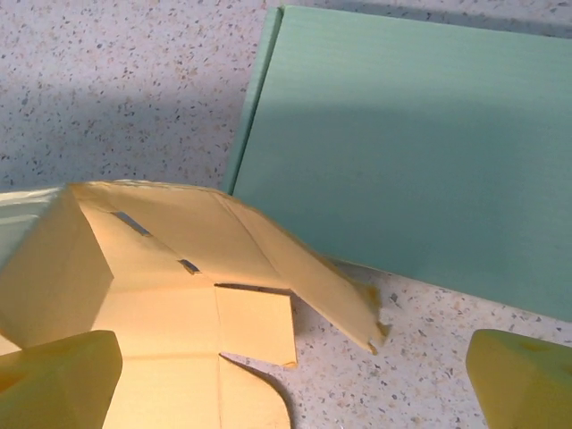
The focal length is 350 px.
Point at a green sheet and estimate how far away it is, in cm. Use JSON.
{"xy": [407, 143], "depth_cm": 13.8}
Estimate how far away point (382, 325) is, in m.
0.17
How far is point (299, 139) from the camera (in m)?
0.15
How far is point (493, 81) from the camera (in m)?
0.13
